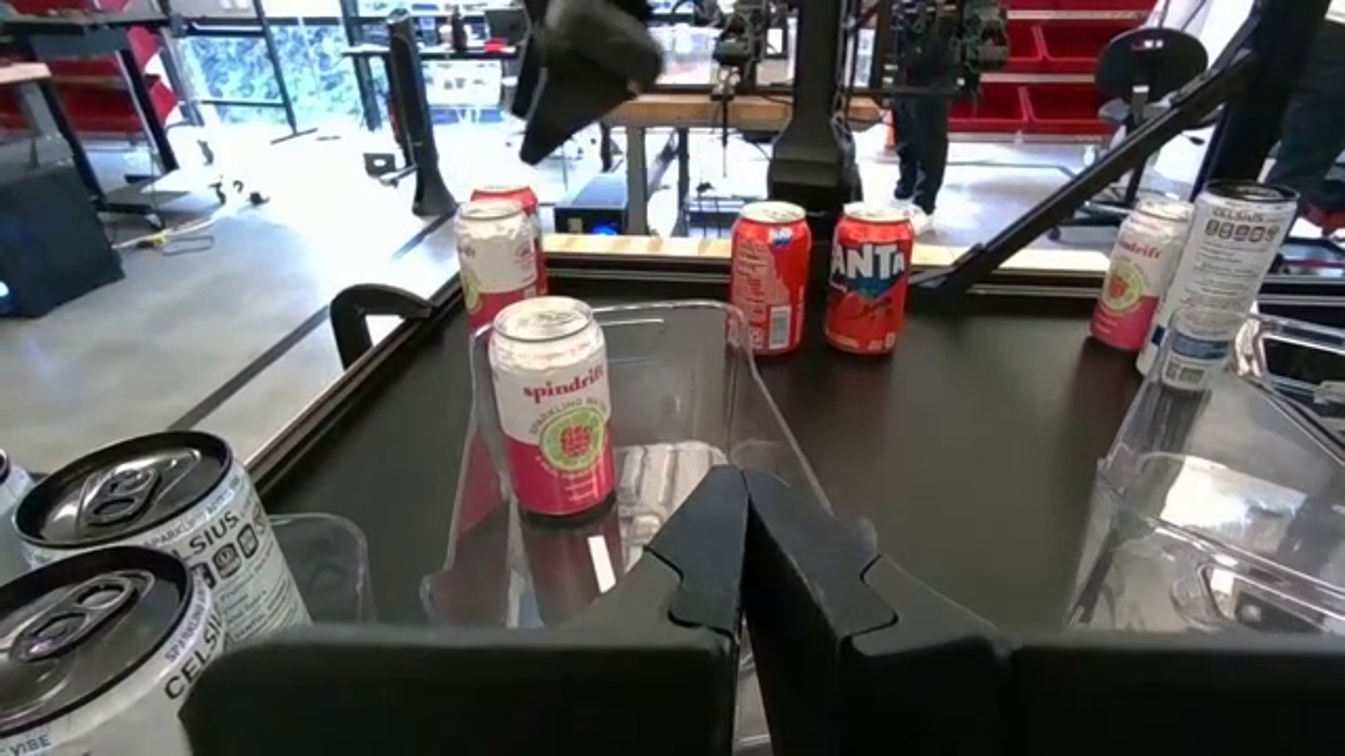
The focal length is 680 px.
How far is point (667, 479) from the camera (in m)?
0.461
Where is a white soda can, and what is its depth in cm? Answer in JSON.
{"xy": [1245, 211], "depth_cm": 47.6}
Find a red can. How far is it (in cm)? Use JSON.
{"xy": [772, 238], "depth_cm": 54.9}
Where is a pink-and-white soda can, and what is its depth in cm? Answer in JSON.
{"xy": [549, 347], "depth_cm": 36.6}
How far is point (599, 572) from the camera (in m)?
0.387
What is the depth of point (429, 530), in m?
0.426
